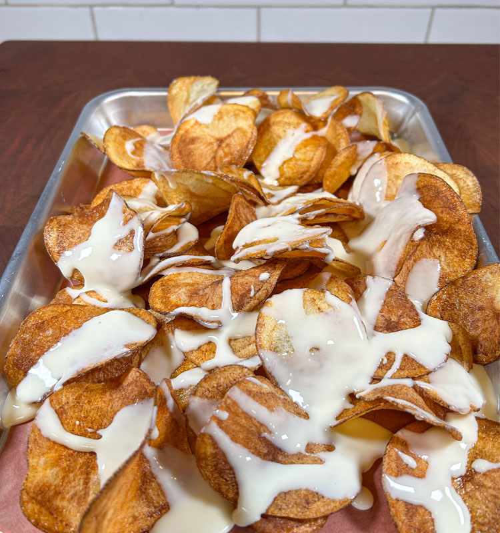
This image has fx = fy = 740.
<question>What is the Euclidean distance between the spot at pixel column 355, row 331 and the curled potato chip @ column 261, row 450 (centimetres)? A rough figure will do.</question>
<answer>That's roughly 6 centimetres.</answer>
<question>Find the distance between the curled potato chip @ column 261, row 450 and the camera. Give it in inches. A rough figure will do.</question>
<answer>It's about 11 inches away.</answer>
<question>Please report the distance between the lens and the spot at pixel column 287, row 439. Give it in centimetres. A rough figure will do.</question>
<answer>The depth is 30 centimetres.</answer>
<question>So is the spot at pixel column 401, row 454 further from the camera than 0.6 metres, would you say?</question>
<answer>No.</answer>
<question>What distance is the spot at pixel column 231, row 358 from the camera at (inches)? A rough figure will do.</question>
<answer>It's about 12 inches away.</answer>
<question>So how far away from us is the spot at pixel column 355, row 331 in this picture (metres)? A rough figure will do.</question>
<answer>Approximately 0.31 metres.</answer>
